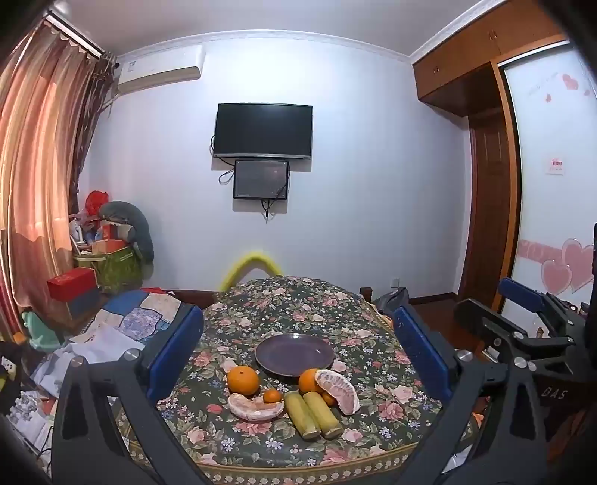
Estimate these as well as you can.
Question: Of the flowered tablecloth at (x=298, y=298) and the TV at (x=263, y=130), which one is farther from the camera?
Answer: TV

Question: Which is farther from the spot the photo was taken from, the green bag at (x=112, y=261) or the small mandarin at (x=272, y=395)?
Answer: green bag

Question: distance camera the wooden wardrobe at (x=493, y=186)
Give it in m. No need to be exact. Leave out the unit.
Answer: 1.6

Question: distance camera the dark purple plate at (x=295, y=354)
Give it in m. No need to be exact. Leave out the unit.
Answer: 0.5

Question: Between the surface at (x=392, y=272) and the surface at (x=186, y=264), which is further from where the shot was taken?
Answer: surface at (x=392, y=272)

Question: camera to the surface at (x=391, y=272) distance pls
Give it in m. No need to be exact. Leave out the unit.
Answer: 2.0

